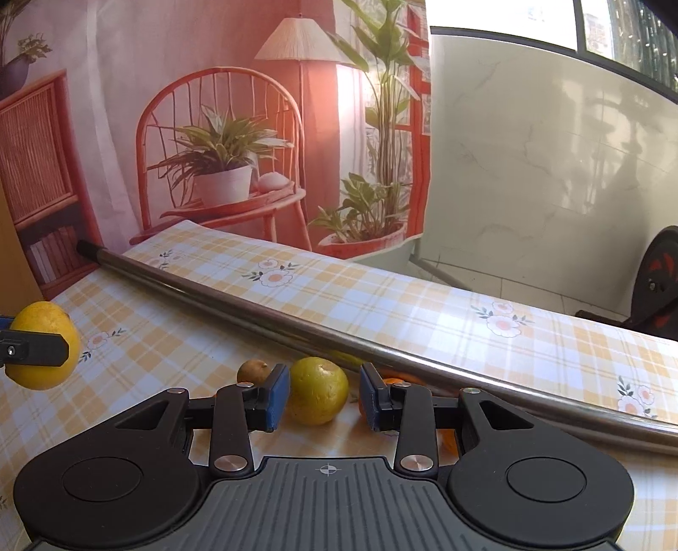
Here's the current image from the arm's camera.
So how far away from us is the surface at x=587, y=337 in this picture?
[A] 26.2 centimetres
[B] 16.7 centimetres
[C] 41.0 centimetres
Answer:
A
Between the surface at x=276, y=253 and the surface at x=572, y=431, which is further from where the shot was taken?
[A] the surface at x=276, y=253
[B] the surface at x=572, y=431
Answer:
A
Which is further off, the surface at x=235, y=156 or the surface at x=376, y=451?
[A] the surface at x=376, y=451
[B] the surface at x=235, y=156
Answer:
B
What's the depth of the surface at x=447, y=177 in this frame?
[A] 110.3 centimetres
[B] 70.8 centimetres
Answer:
A
